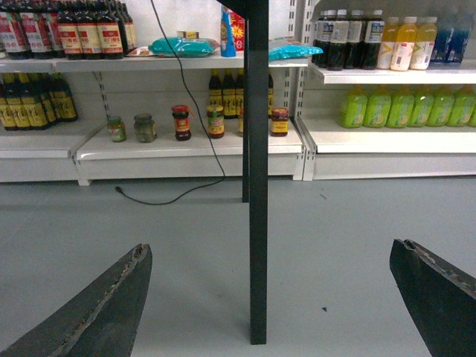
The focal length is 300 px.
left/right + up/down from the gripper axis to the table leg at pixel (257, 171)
right: 0.01 m; down: 0.18 m
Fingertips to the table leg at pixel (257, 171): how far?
0.45 m
